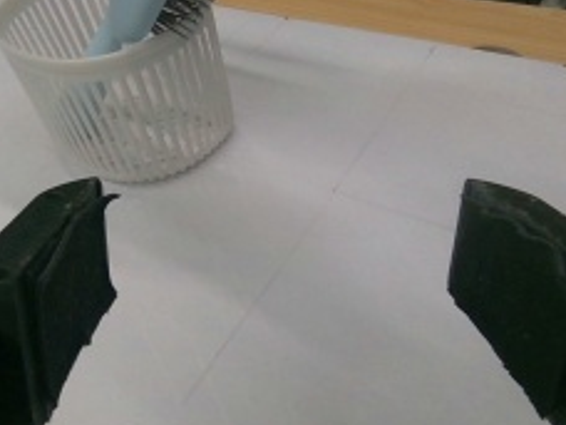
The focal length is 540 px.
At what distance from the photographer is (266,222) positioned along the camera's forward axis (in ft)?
0.943

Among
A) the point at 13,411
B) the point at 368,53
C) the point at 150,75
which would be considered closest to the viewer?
the point at 13,411

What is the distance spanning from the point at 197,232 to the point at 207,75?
8.4cm

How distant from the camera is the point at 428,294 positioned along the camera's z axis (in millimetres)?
248

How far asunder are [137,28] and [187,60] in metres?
0.036

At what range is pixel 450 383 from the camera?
0.220 m

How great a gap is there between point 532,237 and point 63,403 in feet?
0.712

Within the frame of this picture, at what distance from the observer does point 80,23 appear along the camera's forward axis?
0.350m

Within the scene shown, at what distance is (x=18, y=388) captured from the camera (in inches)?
2.70

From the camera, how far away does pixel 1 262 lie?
68mm

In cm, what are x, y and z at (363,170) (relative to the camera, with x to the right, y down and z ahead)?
(4.4, -2.4, 30.4)

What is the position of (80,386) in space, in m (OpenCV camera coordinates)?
(-0.091, 0.078, 0.236)

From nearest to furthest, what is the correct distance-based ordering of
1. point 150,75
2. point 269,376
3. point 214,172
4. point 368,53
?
point 269,376 < point 150,75 < point 214,172 < point 368,53

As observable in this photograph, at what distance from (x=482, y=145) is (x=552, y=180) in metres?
0.040

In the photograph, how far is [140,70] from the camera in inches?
9.98

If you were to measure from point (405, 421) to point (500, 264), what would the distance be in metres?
0.144

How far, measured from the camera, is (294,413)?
0.719 feet

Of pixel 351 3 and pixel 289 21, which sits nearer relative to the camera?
pixel 289 21

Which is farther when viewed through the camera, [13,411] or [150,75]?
[150,75]

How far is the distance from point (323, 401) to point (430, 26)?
0.317m

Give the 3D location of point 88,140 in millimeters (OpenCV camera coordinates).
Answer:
(-109, -40, 291)

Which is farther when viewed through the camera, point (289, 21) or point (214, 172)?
point (289, 21)

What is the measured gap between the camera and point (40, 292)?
68 millimetres
